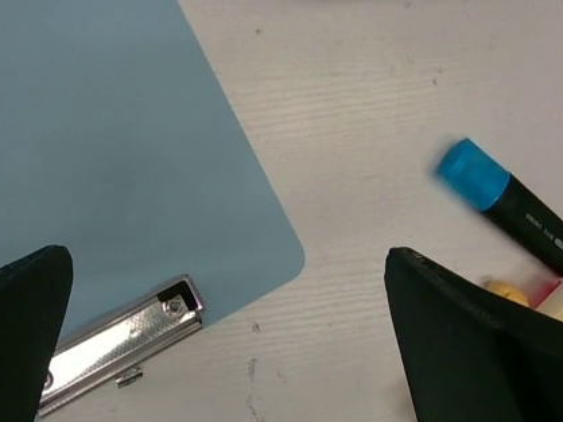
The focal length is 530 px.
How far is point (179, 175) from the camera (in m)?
0.27
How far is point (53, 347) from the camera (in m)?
0.14
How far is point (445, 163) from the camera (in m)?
0.28
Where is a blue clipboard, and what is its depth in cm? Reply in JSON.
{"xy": [20, 99], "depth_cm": 25.3}
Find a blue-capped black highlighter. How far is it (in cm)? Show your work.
Position in the image: (473, 174)
Edge pixels: (502, 228), (531, 193)
Size in pixels = √((531 − 502)² + (228 − 193)²) = 45 px
Physical size ≈ 2.4 cm
Depth = focal length × physical size / size in pixels = 530 × 2.4 / 45 = 28.3 cm
